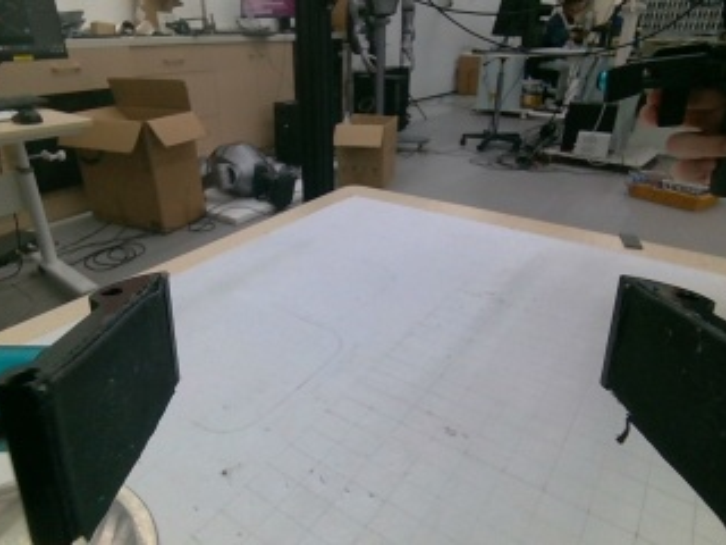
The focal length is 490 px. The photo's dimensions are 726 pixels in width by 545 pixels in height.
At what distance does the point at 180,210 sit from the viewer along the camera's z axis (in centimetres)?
224.9

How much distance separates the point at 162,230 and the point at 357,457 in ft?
7.00

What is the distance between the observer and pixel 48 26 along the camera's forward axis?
61.13 inches

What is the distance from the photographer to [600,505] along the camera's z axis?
27.5 centimetres

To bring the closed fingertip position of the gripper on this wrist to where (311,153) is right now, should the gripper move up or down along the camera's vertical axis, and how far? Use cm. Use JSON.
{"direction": "up", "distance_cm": 37.8}

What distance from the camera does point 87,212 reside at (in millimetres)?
2457

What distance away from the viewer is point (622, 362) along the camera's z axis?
0.09m

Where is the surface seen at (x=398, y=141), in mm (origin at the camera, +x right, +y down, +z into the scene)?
(273, -1031, 3893)

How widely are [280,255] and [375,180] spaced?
2.34 metres

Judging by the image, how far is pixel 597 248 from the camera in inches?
24.13

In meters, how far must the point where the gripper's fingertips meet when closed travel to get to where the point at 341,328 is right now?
0.33

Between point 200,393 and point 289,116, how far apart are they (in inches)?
120.58

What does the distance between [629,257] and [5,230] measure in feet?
8.06

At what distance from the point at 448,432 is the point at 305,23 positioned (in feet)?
4.43

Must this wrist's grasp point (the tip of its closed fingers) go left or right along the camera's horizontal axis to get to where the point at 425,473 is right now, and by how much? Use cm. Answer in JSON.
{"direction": "right", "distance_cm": 3.2}

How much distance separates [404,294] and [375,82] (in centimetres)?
351.5

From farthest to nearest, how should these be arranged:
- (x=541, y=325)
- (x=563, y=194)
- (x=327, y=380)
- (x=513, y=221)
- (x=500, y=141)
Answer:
(x=500, y=141) > (x=563, y=194) > (x=513, y=221) > (x=541, y=325) > (x=327, y=380)

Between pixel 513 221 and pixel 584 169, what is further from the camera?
pixel 584 169

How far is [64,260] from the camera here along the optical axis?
1.96m

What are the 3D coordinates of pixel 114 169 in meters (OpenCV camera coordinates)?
(-1.129, -0.470, 2.166)

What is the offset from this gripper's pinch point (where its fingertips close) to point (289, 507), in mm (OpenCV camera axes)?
(-46, 123, 155)

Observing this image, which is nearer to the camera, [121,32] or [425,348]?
[425,348]

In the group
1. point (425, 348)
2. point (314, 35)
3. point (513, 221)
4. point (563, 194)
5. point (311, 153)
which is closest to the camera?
point (425, 348)

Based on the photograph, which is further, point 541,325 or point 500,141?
point 500,141

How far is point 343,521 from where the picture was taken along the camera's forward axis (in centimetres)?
26.1

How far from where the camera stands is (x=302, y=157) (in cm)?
154.5

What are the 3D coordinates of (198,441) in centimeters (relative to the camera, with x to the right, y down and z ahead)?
(-10.6, 10.8, 30.9)
